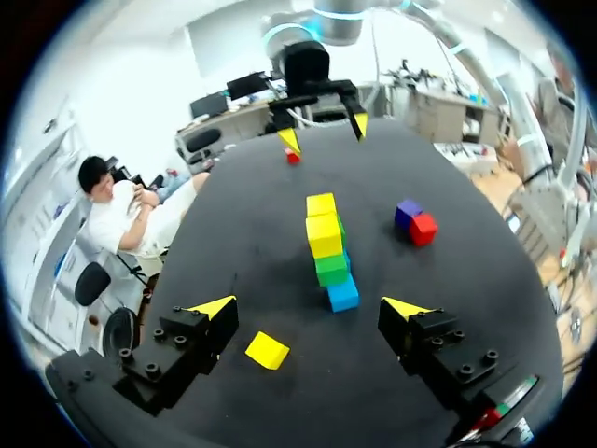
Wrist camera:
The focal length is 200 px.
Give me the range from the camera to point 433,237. 240 millimetres
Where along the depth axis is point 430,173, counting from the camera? 366 millimetres
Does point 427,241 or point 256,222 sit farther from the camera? point 256,222
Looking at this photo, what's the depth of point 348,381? 153 millimetres
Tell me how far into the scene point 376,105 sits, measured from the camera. 2402 millimetres
